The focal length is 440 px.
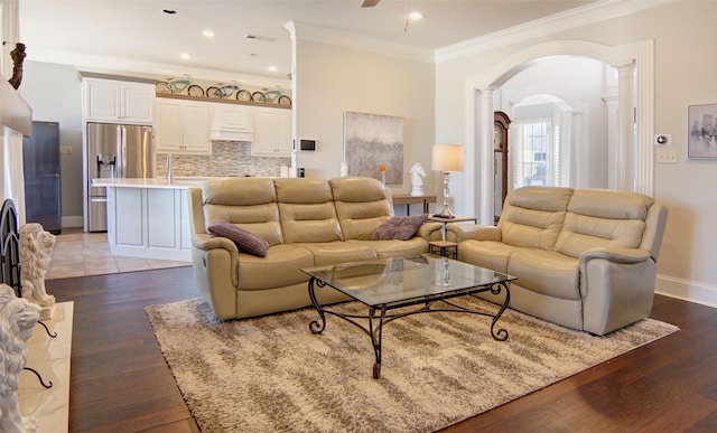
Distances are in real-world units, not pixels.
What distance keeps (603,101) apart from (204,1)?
259 inches

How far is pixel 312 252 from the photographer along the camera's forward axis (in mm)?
3500

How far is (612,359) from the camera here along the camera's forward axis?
2.60 m

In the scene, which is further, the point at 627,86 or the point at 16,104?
the point at 627,86

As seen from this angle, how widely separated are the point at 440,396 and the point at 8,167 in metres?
3.55

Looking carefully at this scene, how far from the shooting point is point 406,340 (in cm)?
283

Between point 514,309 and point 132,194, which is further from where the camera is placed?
point 132,194

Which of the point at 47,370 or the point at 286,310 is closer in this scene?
the point at 47,370

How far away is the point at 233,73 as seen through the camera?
327 inches

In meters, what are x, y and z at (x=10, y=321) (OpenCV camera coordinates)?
(-1.07, 0.32, 1.36)

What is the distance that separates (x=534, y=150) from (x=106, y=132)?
7659 millimetres

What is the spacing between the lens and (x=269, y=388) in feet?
7.27

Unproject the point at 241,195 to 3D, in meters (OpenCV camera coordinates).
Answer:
(-1.02, -0.18, 3.85)

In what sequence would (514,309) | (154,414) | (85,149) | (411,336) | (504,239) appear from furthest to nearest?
1. (85,149)
2. (504,239)
3. (514,309)
4. (411,336)
5. (154,414)

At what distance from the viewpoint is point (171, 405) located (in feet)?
6.84

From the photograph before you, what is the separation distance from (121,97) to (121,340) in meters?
5.62

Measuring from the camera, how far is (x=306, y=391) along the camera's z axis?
2.20 metres

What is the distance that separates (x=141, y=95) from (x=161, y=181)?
7.71 ft

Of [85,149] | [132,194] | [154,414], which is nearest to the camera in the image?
[154,414]

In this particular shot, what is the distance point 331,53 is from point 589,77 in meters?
4.81

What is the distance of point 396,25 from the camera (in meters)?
5.25

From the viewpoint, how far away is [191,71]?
7.96 metres

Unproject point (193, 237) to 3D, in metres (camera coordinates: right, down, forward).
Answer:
(-1.27, 0.16, 3.42)
